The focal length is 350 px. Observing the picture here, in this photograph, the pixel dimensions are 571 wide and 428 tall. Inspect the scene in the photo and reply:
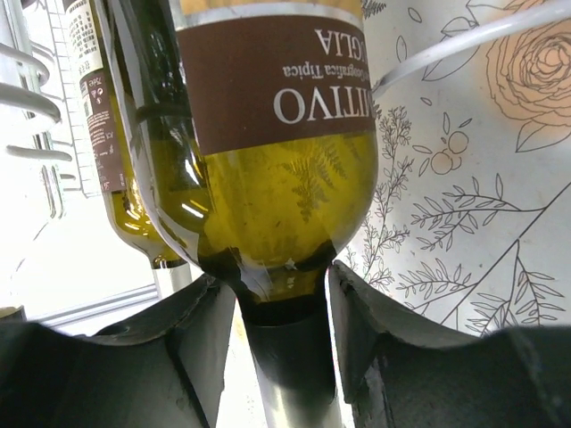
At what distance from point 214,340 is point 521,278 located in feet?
0.344

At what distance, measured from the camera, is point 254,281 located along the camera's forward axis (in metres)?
0.100

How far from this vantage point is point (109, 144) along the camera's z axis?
0.247 metres

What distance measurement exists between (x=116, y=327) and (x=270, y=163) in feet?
0.162

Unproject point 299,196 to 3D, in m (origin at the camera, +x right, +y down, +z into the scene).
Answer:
(0.003, -0.005, 0.089)

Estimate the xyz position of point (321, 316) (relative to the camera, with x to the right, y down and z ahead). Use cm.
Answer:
(1.2, 3.3, 11.5)

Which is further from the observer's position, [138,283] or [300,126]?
[138,283]

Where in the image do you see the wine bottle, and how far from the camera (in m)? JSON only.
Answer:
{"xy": [277, 197], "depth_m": 0.088}

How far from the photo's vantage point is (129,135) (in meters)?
0.100

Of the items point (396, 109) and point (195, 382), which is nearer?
point (195, 382)

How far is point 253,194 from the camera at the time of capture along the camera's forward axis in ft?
0.285

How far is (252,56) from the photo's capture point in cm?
7.9

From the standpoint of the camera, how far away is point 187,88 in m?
0.084

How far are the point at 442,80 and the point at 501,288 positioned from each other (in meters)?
0.080

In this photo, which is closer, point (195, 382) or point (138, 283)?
point (195, 382)

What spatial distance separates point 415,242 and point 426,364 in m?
0.115

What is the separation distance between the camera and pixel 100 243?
704 millimetres

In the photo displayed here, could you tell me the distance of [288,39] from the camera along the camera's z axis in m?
0.080
